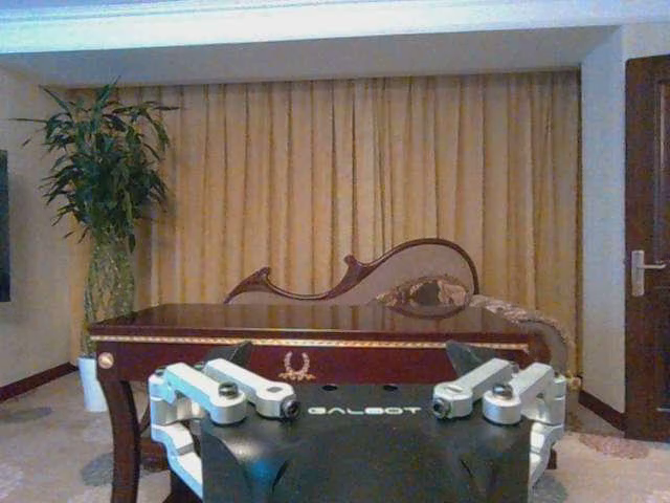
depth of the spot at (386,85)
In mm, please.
3189 mm
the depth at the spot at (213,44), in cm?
248.2 cm
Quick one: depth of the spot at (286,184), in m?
3.226 m
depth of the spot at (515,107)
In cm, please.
310.5 cm
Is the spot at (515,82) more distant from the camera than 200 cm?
Yes
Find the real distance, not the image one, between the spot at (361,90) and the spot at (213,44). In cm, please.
116.6 cm
